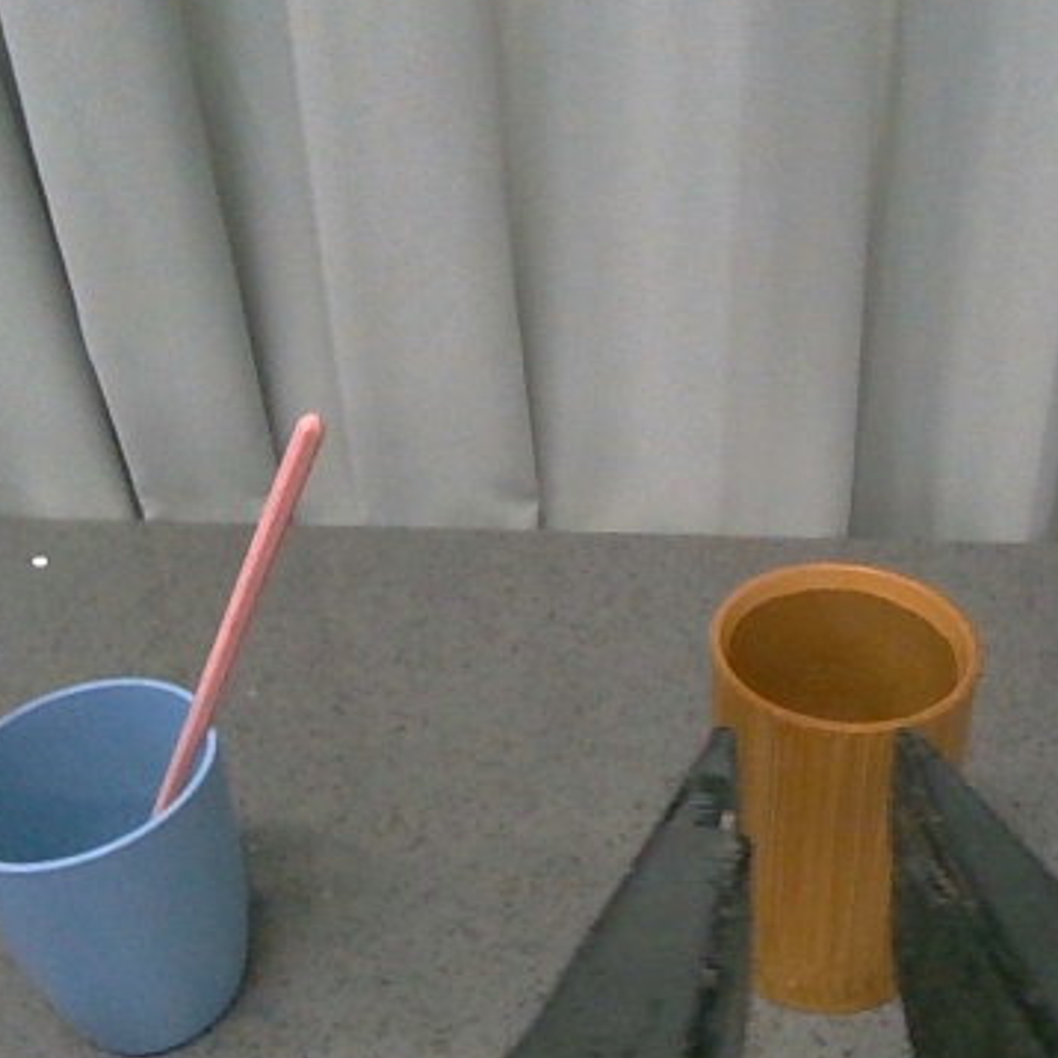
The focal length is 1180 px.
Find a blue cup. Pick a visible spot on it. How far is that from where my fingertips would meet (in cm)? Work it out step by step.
Where the fingertips would meet: at (781, 757), depth ≈ 10.0 cm
Blue cup: at (119, 905), depth ≈ 33.4 cm
Ahead = object depth − fingertip depth = 33.4 − 10.0 = 23.4 cm
Right of the fingertips ≈ -17.0 cm
Down from the fingertips ≈ 9.5 cm
Total distance = √(ahead² + right² + down²) = √(23.4² + (-17.0)² + 9.5²) = 30.4 cm
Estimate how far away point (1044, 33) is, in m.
0.524
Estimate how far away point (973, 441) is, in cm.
63.5
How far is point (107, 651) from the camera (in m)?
0.560
